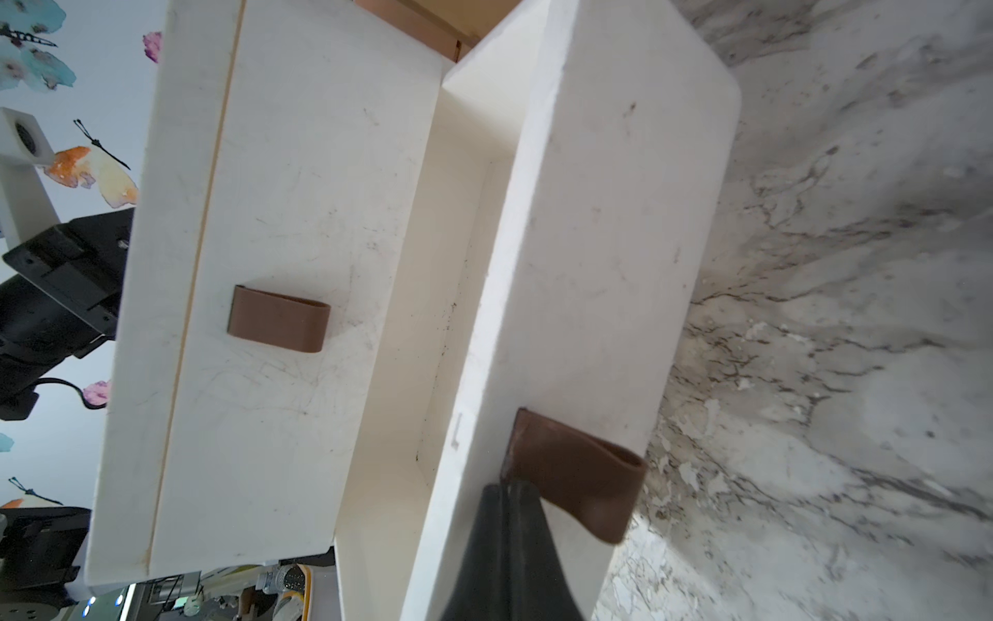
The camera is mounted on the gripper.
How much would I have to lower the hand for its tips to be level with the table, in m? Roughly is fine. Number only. 0.14
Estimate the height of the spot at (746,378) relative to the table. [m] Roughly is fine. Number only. 0.00
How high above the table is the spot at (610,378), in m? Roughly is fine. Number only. 0.11
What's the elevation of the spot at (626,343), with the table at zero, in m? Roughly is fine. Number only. 0.10
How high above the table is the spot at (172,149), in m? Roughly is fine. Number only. 0.24
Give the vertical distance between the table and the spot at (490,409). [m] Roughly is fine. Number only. 0.15
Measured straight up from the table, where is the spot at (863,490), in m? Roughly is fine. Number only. 0.00
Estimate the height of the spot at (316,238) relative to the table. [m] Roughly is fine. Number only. 0.19
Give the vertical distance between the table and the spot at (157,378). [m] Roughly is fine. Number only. 0.24
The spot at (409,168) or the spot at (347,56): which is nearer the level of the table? spot at (409,168)
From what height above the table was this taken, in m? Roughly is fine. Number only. 0.19
